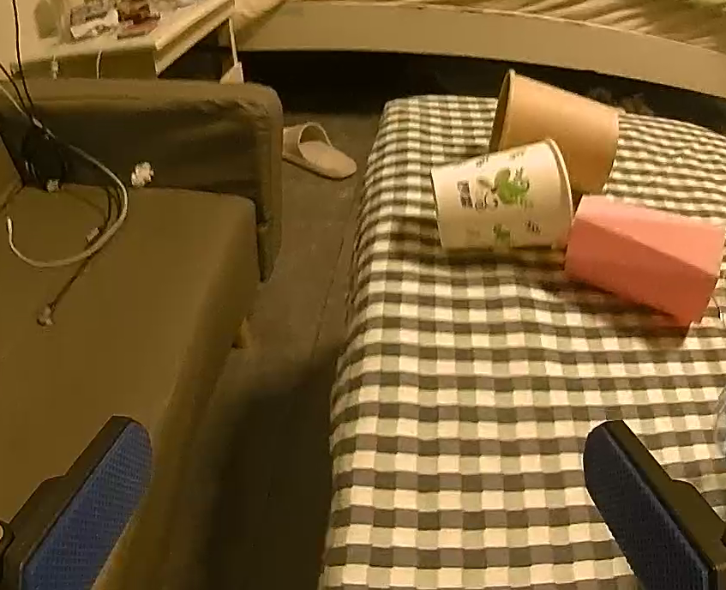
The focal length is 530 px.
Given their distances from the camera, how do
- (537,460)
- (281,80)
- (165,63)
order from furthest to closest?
(281,80)
(165,63)
(537,460)

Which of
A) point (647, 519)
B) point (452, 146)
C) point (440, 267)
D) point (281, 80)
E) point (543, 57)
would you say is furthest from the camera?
point (281, 80)

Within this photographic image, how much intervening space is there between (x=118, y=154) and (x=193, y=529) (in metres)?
0.584

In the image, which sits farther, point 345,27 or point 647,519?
point 345,27

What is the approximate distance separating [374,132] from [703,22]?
101.1 cm

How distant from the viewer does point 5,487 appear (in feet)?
1.370

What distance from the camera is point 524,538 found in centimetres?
20.9

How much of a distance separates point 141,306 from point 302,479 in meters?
0.361

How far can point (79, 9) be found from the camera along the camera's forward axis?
2.782ft

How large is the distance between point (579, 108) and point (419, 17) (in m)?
1.065

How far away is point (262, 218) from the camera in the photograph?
790mm

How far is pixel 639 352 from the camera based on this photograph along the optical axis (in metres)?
0.280

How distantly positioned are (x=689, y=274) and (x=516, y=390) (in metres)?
0.122

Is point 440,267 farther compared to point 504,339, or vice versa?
point 440,267

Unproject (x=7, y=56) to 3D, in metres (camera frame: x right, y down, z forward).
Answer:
(-0.763, -0.500, 0.852)

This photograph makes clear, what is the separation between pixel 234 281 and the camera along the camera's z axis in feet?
2.362

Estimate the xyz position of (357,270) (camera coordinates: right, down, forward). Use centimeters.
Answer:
(-0.3, -1.6, 34.5)

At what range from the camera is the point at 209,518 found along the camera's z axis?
2.323 feet

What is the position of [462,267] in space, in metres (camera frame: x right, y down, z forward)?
(0.063, -0.017, 0.329)

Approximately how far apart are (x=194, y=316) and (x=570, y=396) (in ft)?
1.484

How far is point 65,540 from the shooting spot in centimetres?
7.3

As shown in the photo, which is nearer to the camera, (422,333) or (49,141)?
(422,333)

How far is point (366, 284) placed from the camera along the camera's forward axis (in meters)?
0.322
